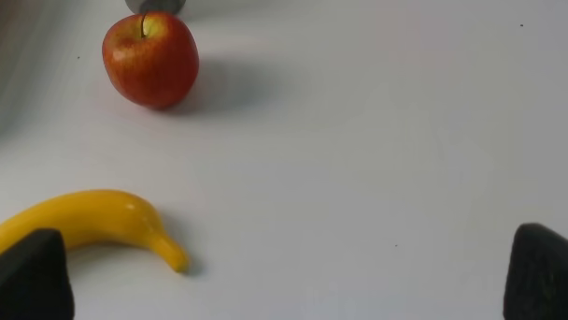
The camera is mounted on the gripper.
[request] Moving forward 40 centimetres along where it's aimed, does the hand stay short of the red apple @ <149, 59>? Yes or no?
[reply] No.
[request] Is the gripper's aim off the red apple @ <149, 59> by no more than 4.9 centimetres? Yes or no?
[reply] No.
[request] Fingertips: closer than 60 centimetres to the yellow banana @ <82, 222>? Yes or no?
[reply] Yes.
